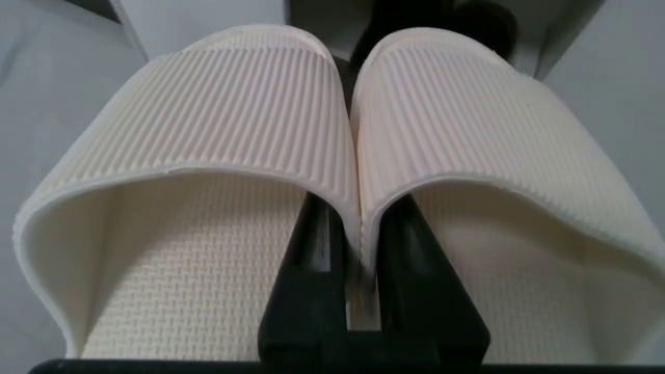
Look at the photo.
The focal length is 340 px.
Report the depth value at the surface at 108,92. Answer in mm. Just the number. 900
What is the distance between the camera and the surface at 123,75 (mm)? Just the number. 934
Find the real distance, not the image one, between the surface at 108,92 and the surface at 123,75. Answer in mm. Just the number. 70
